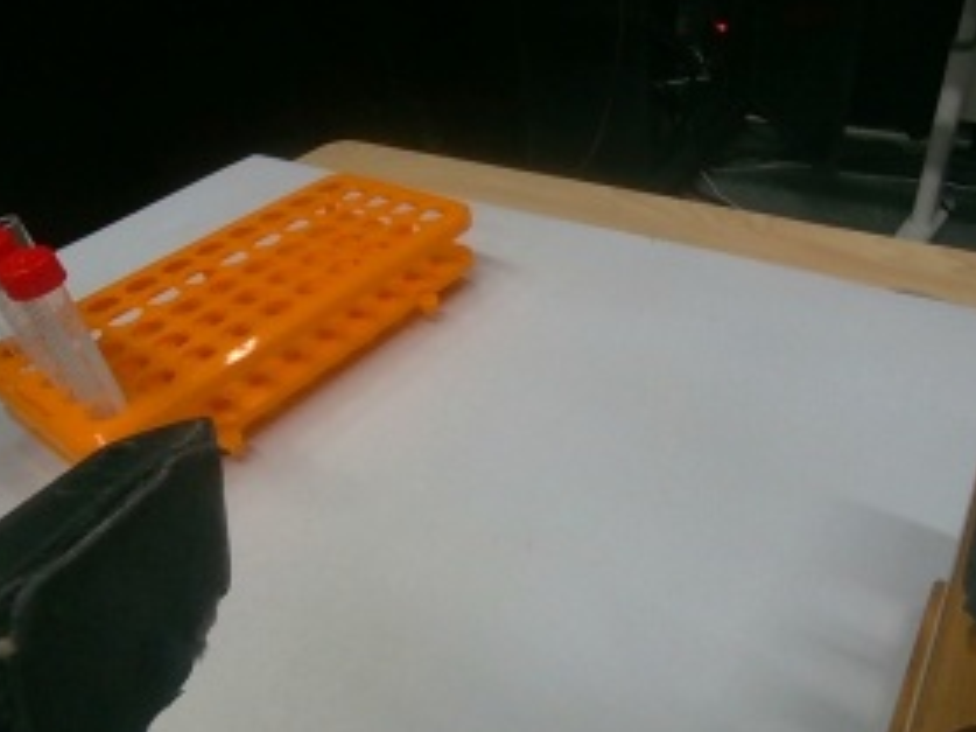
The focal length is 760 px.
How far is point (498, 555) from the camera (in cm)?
29.6
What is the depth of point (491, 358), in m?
0.399
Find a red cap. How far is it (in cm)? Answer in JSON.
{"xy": [29, 271], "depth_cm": 26.7}
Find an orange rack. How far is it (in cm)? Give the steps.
Position in the image: (225, 327)
Edge pixels: (41, 436), (468, 218)
Size in pixels = √((468 − 41)² + (436 − 218)²) = 479 px
Actual size ≈ 23.6 cm
Distance from the camera = focal length × actual size / size in pixels = 760 × 23.6 / 479 = 37.4 cm
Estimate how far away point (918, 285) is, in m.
0.441
